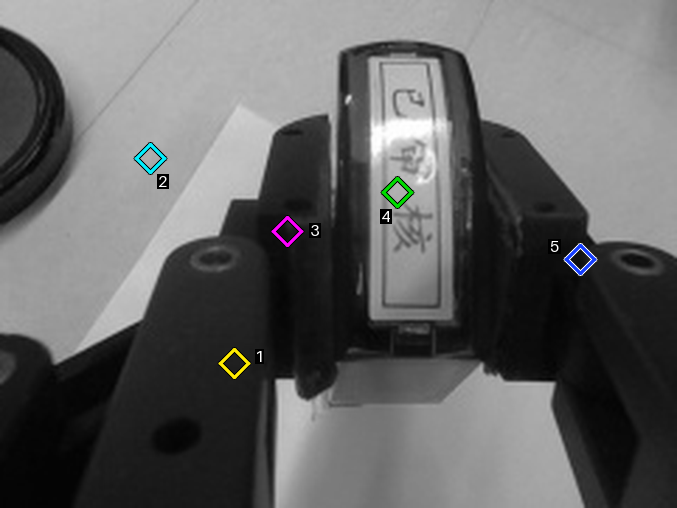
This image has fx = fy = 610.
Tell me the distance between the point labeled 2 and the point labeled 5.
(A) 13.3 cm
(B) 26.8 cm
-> (A) 13.3 cm
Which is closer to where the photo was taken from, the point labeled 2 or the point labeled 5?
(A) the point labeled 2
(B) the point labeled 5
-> (B) the point labeled 5
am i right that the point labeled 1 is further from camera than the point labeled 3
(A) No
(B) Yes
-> (A) No
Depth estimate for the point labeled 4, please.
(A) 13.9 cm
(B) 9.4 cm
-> (B) 9.4 cm
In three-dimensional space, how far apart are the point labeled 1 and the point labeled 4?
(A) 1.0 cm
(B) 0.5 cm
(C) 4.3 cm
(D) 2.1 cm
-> (C) 4.3 cm
